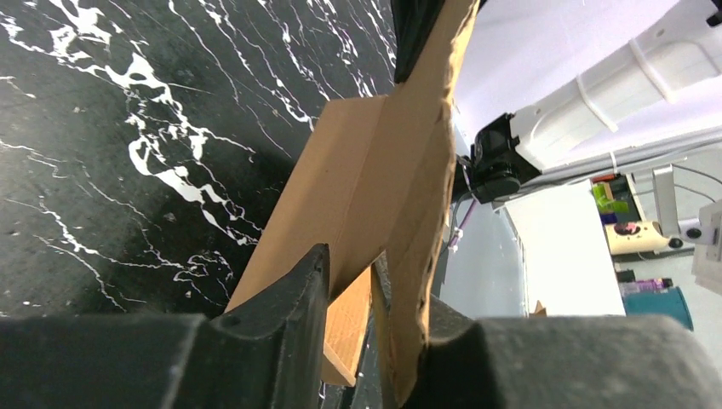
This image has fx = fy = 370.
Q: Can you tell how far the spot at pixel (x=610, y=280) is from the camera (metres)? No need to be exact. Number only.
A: 2.26
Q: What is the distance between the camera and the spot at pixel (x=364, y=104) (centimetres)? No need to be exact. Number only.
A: 26
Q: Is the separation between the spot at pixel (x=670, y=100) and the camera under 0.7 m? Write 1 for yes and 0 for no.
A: 1
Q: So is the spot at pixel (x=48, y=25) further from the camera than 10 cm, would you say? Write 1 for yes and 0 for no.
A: 1
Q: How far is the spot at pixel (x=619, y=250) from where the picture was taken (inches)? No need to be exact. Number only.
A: 103
